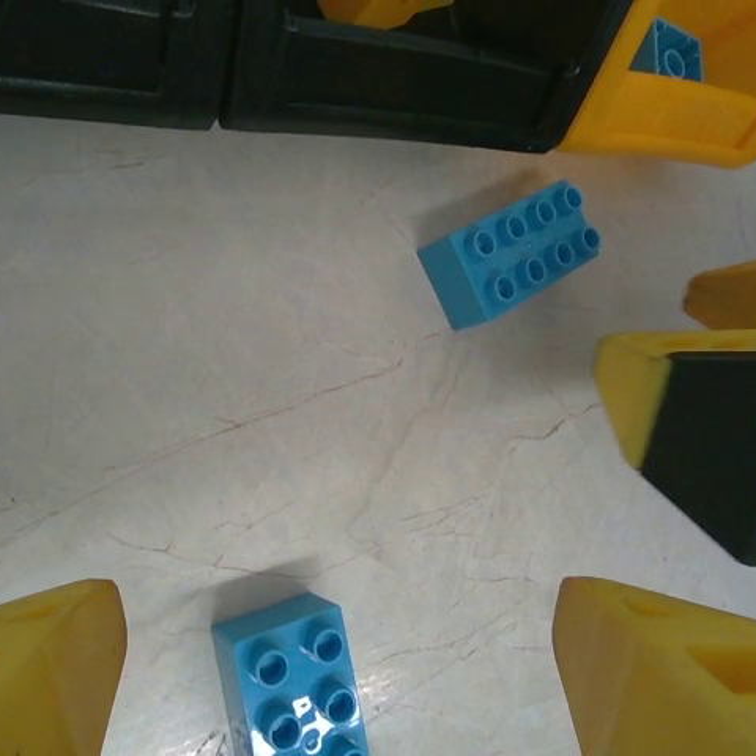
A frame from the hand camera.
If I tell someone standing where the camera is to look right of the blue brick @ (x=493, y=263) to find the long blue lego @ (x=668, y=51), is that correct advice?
yes

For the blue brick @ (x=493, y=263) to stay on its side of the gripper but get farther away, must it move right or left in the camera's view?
right

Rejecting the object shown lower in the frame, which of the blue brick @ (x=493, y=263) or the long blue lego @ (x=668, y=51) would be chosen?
the long blue lego

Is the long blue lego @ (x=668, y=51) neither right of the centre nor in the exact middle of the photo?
no

